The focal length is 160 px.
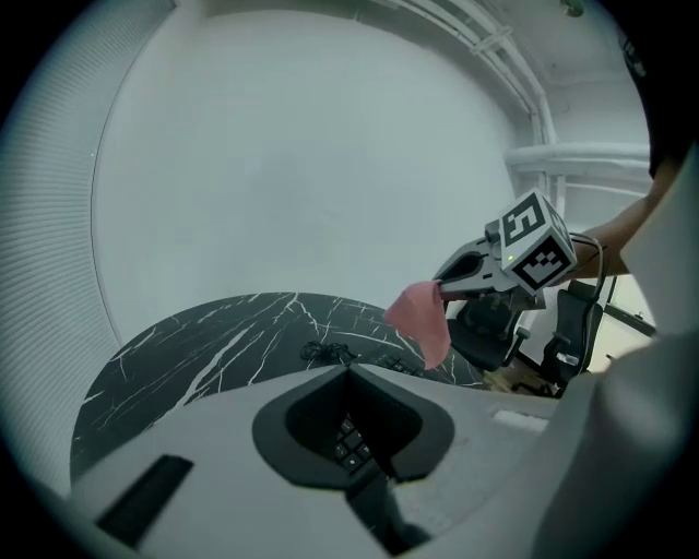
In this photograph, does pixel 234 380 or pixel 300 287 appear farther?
pixel 300 287

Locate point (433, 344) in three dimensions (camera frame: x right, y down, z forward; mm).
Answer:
(122, 94, 217)

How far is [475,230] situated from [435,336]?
1.392m

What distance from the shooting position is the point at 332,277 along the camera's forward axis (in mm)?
865

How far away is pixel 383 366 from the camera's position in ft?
0.925

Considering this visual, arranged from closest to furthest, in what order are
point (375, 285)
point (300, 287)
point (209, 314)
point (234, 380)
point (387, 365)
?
point (234, 380) → point (387, 365) → point (209, 314) → point (300, 287) → point (375, 285)

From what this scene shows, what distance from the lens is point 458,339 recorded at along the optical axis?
1.043 metres

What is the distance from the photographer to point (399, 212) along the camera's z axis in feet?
2.924

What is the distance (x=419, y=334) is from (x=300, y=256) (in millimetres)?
675

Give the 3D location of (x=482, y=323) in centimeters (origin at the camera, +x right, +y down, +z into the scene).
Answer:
(111.4, 36.8, 114.5)

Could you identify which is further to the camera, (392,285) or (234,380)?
(392,285)

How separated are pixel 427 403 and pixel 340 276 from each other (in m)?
0.830

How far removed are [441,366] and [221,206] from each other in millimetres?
958

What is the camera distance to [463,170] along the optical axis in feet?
3.104

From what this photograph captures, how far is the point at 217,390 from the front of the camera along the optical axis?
0.190 m

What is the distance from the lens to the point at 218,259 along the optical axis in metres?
0.634

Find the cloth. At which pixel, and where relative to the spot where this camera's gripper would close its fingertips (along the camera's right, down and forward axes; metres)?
[421, 318], offset (0.096, 0.002, 0.116)

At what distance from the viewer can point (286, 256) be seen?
2.469ft
